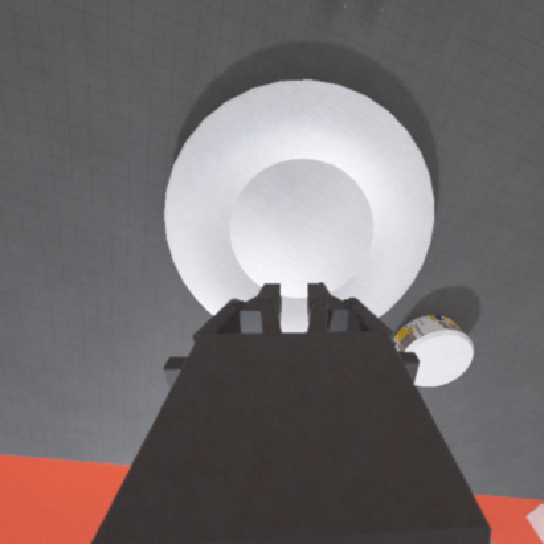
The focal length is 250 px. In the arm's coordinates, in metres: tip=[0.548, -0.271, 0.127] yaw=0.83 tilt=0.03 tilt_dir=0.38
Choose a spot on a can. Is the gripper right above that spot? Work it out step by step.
Can: at (436, 348)
Where the gripper would land: (290, 236)
Error right in the image ≈ 0.156 m
Error up in the image ≈ -0.117 m
Image right, in the arm's axes = (cos(yaw), sin(yaw)) = (cos(0.83), sin(0.83)) = (0.675, 0.738)
Image up, in the arm's axes = (-sin(yaw), cos(yaw)) = (-0.738, 0.675)
Move = error right × image right + error up × image up = 0.156 × (0.675, 0.738) + (-0.117) × (-0.738, 0.675) = (0.192, 0.036) m
Target = tip + move = (0.548, -0.271) + (0.192, 0.036) = (0.740, -0.235) m
Distance to move = √(0.192² + 0.036²) = 0.195 m
Lined up (within 0.02 m)? 0.195 ≥ 0.02, so no
